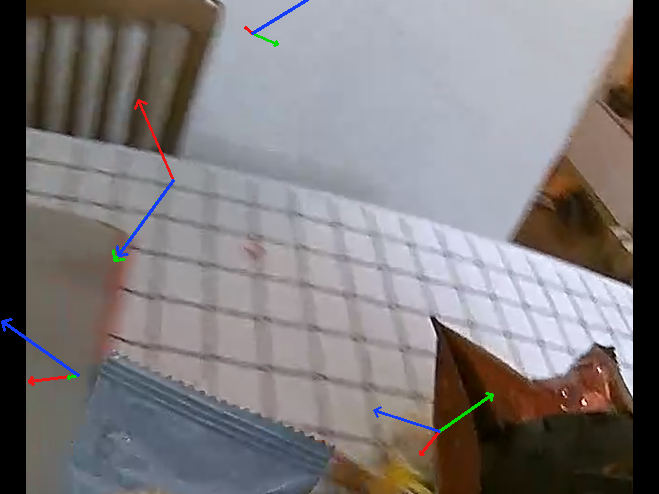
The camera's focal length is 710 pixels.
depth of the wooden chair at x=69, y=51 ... 968 millimetres
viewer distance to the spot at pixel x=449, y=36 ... 1275 millimetres
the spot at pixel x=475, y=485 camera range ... 192 millimetres
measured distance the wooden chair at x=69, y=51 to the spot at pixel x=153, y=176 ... 503 millimetres
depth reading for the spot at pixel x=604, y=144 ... 2971 millimetres
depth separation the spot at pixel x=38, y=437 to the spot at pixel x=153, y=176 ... 239 millimetres
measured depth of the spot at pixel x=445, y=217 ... 1538 millimetres
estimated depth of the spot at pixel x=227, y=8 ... 1166 millimetres
